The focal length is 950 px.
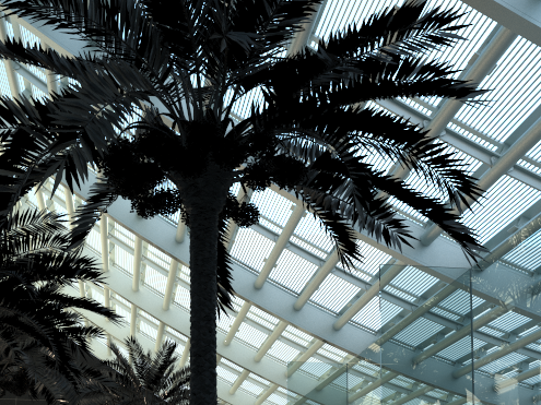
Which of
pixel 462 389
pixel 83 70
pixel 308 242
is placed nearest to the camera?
pixel 462 389

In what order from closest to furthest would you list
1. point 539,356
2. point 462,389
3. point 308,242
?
point 539,356 → point 462,389 → point 308,242

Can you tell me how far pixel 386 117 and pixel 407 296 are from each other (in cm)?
406

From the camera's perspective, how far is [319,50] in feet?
28.7

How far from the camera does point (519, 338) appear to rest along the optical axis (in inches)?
175

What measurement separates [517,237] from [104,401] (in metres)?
23.0

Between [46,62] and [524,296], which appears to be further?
[46,62]

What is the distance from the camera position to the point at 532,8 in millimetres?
9207

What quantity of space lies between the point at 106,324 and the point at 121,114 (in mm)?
25722

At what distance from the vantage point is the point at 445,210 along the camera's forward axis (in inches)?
355

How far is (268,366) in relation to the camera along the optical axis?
26217mm

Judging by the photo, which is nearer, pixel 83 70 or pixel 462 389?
pixel 462 389

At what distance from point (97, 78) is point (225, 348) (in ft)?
64.0

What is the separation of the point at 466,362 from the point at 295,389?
9.45 feet

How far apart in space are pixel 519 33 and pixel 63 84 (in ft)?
35.2

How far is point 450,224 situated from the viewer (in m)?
8.92

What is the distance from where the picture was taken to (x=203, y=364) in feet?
26.8

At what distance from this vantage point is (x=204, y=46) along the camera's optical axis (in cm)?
826

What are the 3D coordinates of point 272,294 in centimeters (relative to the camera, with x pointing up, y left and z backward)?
(-194, -4, -2060)

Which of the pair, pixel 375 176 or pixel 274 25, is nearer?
pixel 274 25

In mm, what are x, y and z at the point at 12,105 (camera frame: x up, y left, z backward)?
(794, 2208, -8657)

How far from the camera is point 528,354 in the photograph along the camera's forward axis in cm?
434

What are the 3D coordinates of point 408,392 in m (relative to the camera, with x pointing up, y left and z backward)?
(-0.98, -0.72, -4.91)
